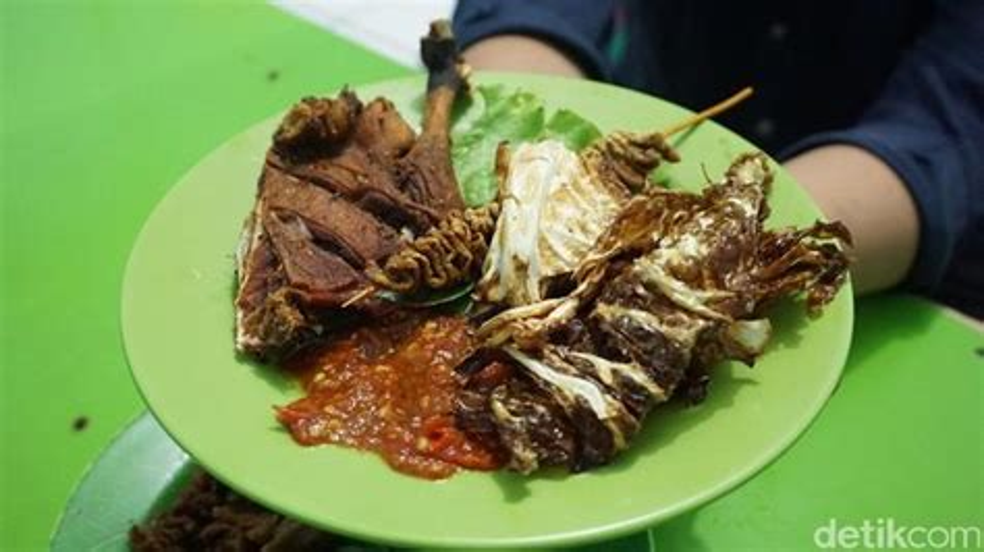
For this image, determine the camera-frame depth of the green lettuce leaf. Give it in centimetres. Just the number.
54.5
